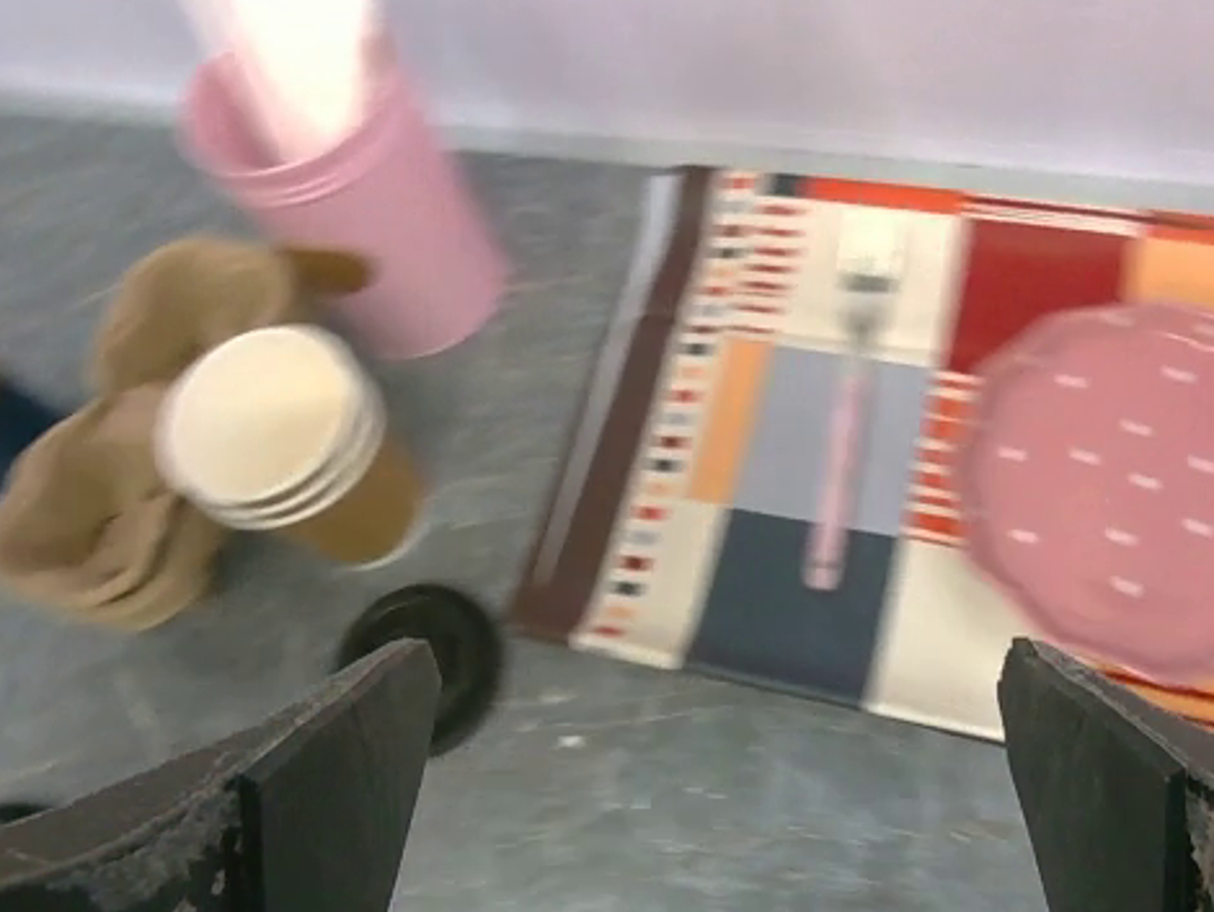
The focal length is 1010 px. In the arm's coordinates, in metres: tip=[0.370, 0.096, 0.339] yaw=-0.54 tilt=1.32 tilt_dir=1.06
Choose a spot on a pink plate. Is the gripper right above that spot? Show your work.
Pink plate: at (1171, 487)
Spot straight below the gripper: (829, 890)
Error right in the picture ≈ 0.174 m
Error up in the picture ≈ 0.175 m
Picture right, in the arm's axes = (cos(yaw), sin(yaw)) = (cos(-0.54), sin(-0.54)) = (0.858, -0.514)
Picture up, in the arm's axes = (-sin(yaw), cos(yaw)) = (0.514, 0.858)
Move = error right × picture right + error up × picture up = 0.174 × (0.858, -0.514) + 0.175 × (0.514, 0.858) = (0.239, 0.061) m
New position = tip + move = (0.370, 0.096) + (0.239, 0.061) = (0.609, 0.157) m
Length of the move = √(0.239² + 0.061²) = 0.247 m
Lined up (within 0.02 m)? 0.247 ≥ 0.02, so no
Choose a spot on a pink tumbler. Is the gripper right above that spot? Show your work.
Pink tumbler: at (373, 184)
Spot straight below the gripper: (829, 890)
Error right in the picture ≈ -0.193 m
Error up in the picture ≈ 0.309 m
Picture right, in the arm's axes = (cos(yaw), sin(yaw)) = (cos(-0.54), sin(-0.54)) = (0.858, -0.514)
Picture up, in the arm's axes = (-sin(yaw), cos(yaw)) = (0.514, 0.858)
Move = error right × picture right + error up × picture up = -0.193 × (0.858, -0.514) + 0.309 × (0.514, 0.858) = (-0.007, 0.364) m
New position = tip + move = (0.370, 0.096) + (-0.007, 0.364) = (0.363, 0.460) m
Length of the move = √((-0.007)² + 0.364²) = 0.364 m
Lined up (within 0.02 m)? 0.364 ≥ 0.02, so no
